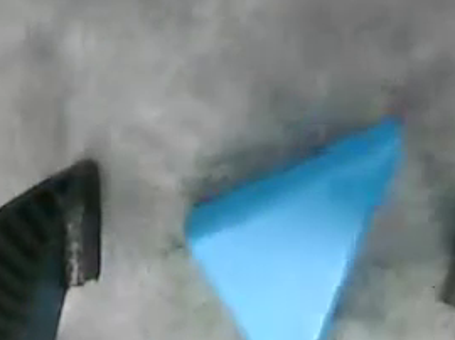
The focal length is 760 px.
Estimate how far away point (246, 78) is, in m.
0.11
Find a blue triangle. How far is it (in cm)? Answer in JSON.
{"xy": [294, 248], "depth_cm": 11.0}
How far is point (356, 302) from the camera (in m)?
0.12
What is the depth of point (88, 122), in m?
0.12
